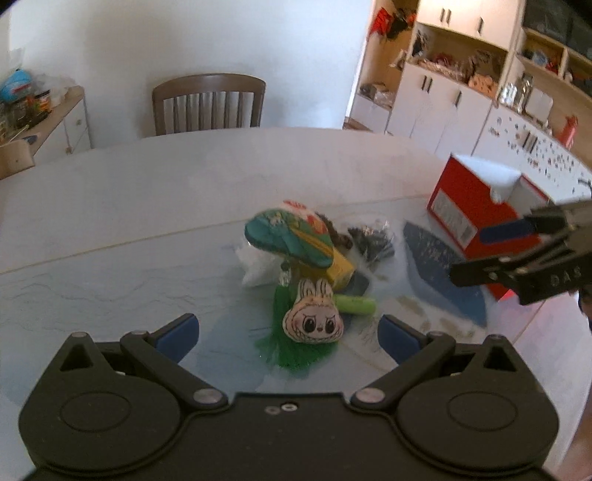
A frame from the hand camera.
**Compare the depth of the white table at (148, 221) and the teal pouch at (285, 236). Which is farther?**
the white table

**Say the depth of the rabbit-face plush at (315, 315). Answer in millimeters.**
217mm

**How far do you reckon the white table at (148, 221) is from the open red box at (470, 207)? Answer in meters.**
0.437m

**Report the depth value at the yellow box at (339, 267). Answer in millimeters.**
258mm

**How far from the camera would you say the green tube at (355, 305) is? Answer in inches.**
9.8in

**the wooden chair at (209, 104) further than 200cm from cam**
no

